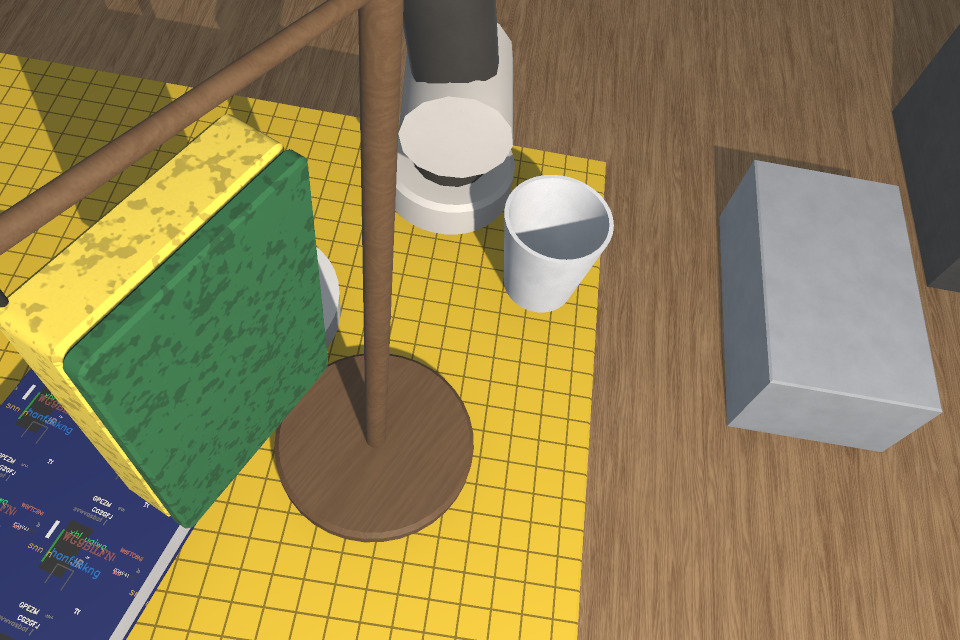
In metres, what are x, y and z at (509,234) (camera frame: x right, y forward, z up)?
(0.019, 0.519, 0.056)

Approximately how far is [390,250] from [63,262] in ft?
0.541

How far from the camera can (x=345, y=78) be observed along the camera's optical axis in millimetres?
1953

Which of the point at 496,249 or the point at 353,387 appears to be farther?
the point at 496,249

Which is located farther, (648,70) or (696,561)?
(648,70)

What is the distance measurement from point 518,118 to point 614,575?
1.107 meters

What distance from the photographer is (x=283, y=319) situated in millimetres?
226

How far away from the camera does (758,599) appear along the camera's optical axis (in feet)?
4.650

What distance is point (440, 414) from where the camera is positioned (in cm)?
51.7

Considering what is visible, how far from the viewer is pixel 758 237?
1590mm

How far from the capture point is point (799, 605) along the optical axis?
1.420m

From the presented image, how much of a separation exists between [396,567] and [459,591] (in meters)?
0.041

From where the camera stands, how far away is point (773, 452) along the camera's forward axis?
5.150 ft

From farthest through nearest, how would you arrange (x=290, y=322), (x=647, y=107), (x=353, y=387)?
1. (x=647, y=107)
2. (x=353, y=387)
3. (x=290, y=322)

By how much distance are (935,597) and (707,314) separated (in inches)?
26.78

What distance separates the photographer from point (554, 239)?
589mm

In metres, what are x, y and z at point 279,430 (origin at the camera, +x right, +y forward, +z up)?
(-0.127, 0.499, -0.070)
